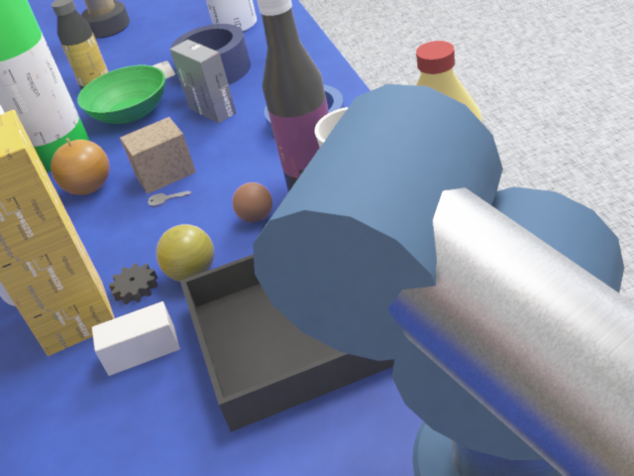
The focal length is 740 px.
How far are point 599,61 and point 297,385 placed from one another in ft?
7.57

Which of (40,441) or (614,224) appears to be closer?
(40,441)

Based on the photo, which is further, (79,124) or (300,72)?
(79,124)

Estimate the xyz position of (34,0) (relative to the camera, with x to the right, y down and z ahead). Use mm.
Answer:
(-544, -457, 1426)

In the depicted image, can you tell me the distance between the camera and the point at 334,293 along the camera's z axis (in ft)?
1.22

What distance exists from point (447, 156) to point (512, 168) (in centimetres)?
190.0

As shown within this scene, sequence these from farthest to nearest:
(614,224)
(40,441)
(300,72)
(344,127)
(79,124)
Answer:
(614,224)
(79,124)
(300,72)
(40,441)
(344,127)

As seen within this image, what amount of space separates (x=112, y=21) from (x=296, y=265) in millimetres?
981

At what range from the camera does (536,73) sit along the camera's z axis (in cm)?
256.0

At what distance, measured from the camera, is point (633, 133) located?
222.0 centimetres

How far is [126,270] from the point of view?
0.76 metres

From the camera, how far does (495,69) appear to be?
262.5 centimetres

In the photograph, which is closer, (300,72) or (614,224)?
(300,72)

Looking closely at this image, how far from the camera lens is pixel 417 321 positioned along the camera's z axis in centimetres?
34.9

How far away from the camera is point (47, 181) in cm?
64.0

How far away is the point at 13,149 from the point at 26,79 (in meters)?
0.33

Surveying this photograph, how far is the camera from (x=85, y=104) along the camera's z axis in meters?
1.01

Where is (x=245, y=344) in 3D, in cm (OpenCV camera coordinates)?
(-6.4, 9.5, 66.3)

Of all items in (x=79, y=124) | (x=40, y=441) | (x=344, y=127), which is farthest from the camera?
(x=79, y=124)

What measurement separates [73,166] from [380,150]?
1.892ft

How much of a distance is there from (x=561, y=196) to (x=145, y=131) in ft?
1.89

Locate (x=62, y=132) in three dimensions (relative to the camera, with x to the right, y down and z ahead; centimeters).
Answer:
(-31.7, -13.2, 92.5)

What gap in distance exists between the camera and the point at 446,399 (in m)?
0.39
